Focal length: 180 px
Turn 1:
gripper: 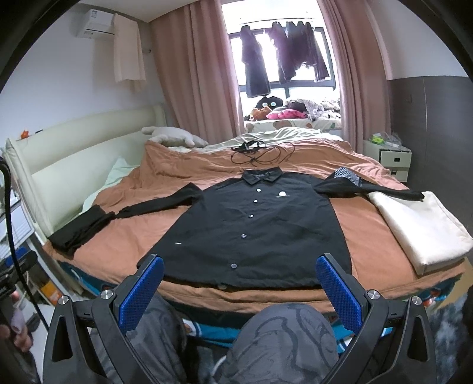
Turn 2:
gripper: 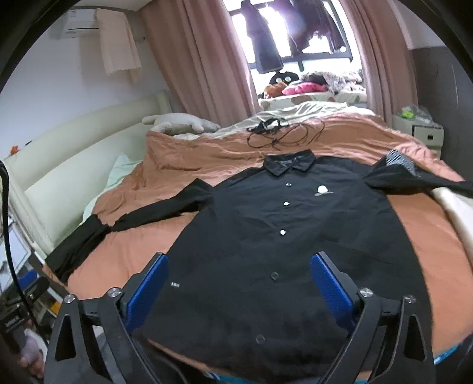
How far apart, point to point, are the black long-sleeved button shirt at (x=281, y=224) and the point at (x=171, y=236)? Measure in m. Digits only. 0.29
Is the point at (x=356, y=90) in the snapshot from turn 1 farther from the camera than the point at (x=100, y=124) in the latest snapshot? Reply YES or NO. YES
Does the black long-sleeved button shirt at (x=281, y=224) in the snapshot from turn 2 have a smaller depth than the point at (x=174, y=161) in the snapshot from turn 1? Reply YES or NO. YES
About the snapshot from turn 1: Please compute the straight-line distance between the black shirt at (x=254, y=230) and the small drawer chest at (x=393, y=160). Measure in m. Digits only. 1.64
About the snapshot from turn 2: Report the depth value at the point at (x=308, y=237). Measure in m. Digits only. 0.33
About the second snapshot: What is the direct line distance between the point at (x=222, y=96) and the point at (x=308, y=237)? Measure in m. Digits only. 1.66
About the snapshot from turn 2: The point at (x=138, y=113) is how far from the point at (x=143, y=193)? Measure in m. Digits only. 1.07
